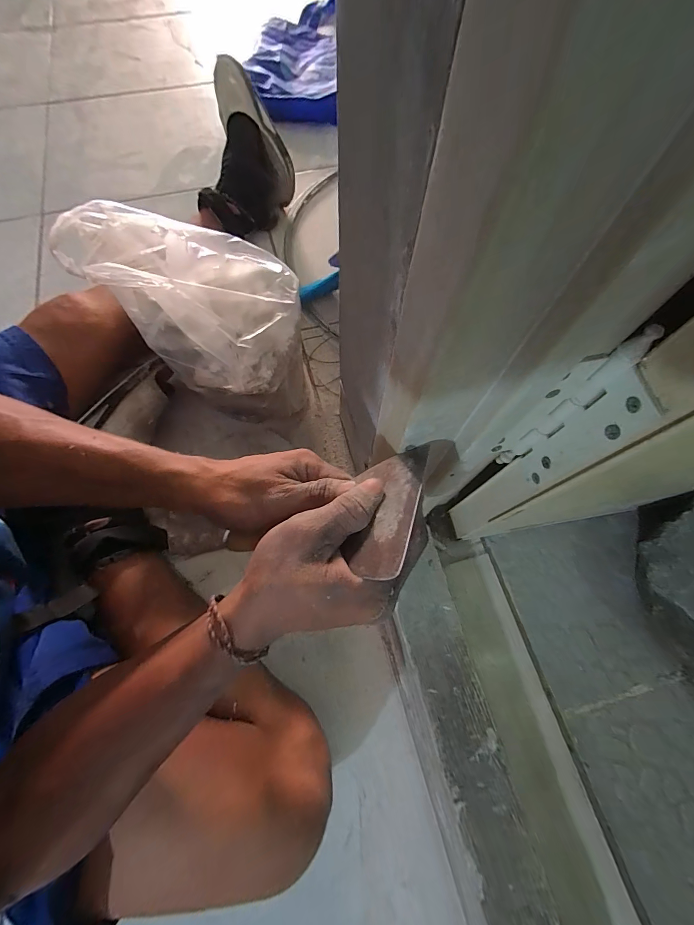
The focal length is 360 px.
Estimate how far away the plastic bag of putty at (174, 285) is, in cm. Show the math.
Opposite edges: (49, 248), (299, 320)
True size ~ 30.1 cm
Size in the image = sqrt((299 - 49)**2 + (320 - 248)**2) = 260 px
Distance = focal length * true size / size in the image = 360 * 30.1 / 260 = 41.7 cm
